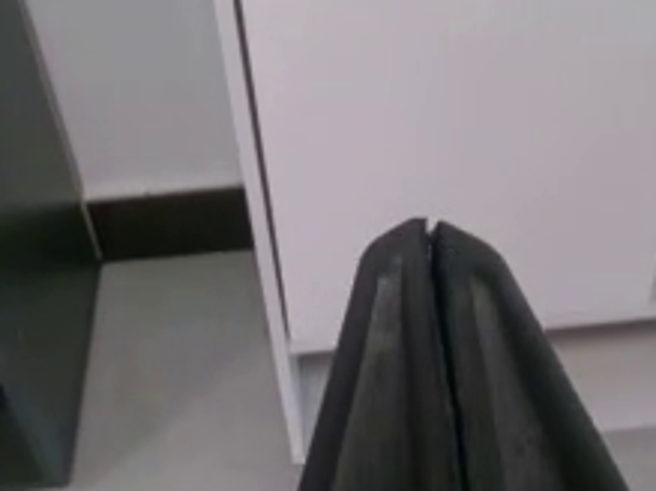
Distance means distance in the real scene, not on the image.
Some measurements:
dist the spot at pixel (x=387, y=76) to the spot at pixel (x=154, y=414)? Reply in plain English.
The distance is about 37.4 cm.
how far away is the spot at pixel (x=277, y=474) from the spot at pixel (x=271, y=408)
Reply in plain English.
The distance is about 6.3 cm.
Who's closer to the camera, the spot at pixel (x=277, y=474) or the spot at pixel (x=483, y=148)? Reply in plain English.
I'd say the spot at pixel (x=483, y=148).
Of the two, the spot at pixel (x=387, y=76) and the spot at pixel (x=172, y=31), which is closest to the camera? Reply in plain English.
The spot at pixel (x=387, y=76) is closer.
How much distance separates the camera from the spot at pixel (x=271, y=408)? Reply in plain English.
Maybe 76.1 cm.
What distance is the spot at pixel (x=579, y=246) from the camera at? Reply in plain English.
Maybe 59.7 cm.
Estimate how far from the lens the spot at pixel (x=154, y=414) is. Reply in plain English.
Roughly 76.3 cm.
